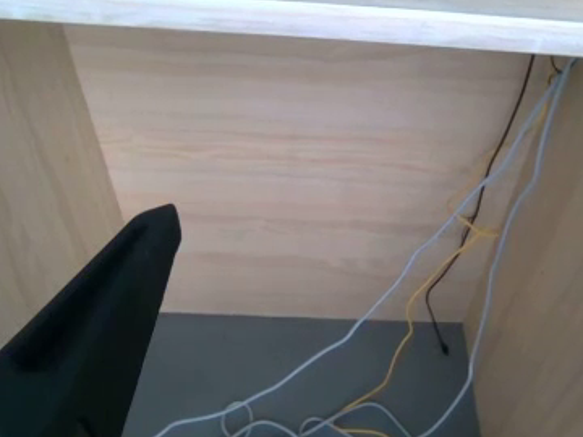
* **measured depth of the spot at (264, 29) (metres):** 0.27
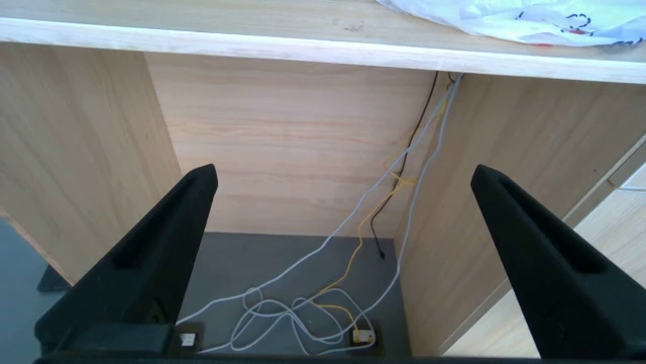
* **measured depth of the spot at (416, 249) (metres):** 1.05
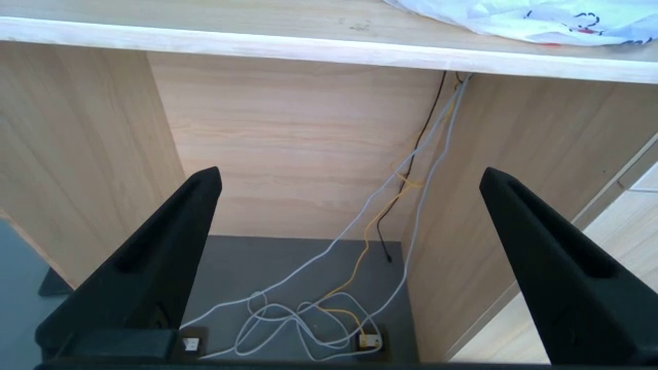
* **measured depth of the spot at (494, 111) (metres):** 0.70
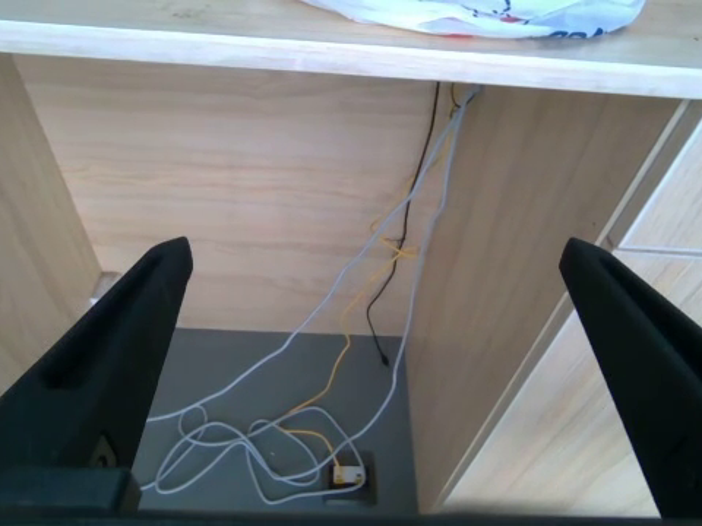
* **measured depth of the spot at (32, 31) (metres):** 0.27
